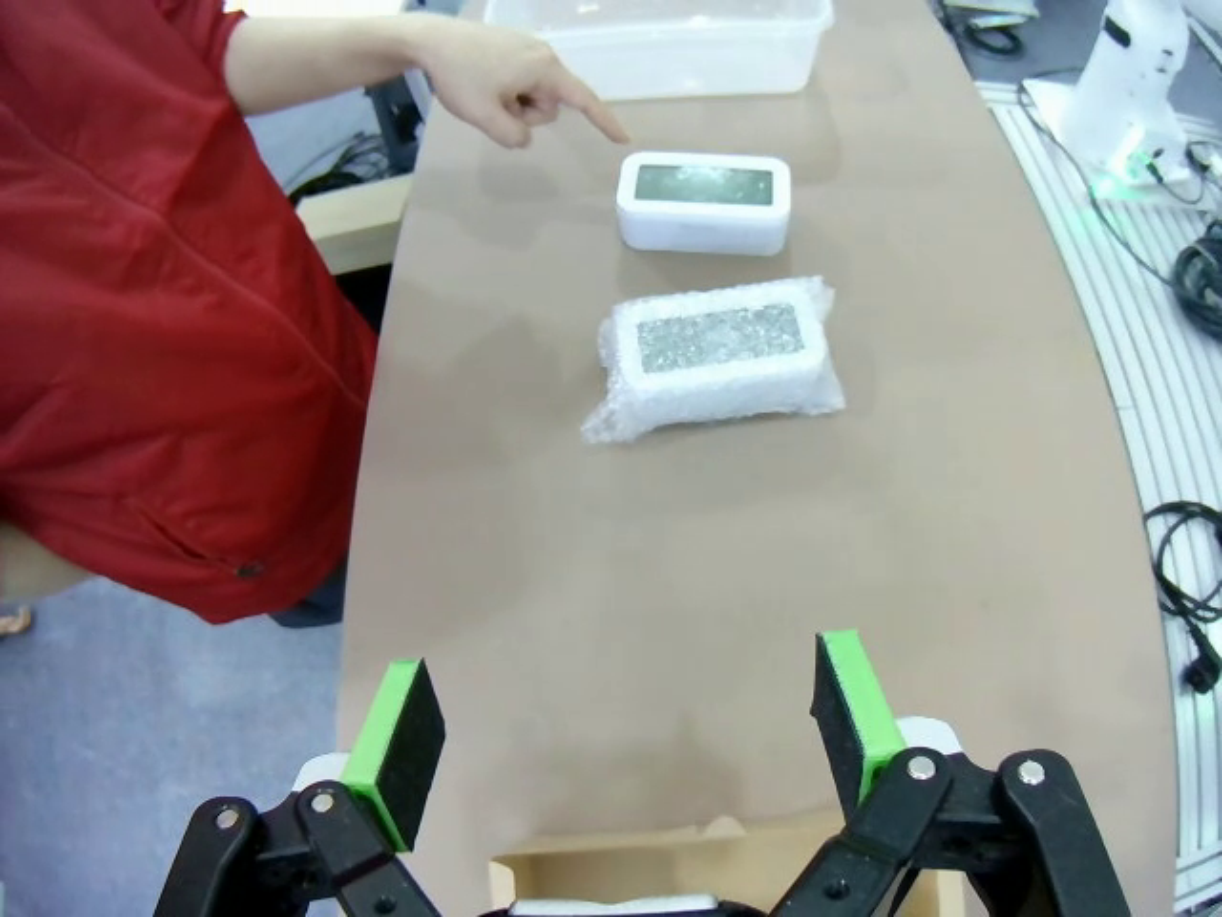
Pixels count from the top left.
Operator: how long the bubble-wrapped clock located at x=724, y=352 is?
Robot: approximately 14.8 cm
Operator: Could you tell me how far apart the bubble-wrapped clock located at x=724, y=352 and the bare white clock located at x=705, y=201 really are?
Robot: approximately 14.6 cm
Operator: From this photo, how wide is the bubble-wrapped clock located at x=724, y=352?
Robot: approximately 9.0 cm
